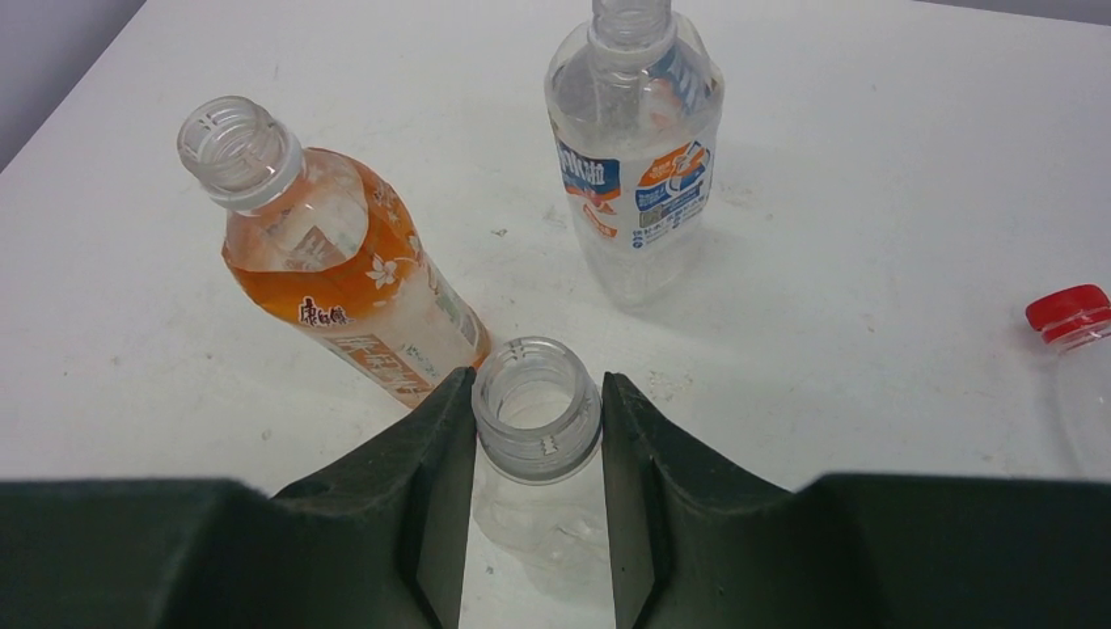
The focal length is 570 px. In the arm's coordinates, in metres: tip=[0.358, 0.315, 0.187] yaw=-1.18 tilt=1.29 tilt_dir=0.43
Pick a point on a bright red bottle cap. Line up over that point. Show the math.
Bright red bottle cap: pixel (1074, 308)
Going straight down, the gripper lands at: (541, 385)
Error right in the picture ≈ 0.245 m
Error up in the picture ≈ 0.071 m
Picture right, in the arm's axes = (cos(yaw), sin(yaw)) = (cos(-1.18), sin(-1.18)) = (0.381, -0.925)
Picture up, in the arm's axes = (-sin(yaw), cos(yaw)) = (0.925, 0.381)
Move = error right × picture right + error up × picture up = 0.245 × (0.381, -0.925) + 0.071 × (0.925, 0.381) = (0.159, -0.200) m
Target = tip + move = (0.358, 0.315) + (0.159, -0.200) = (0.517, 0.115) m
Length of the move = √(0.159² + (-0.200)²) = 0.256 m
Lined up before the move (within 0.02 m)? 0.256 ≥ 0.02, so no
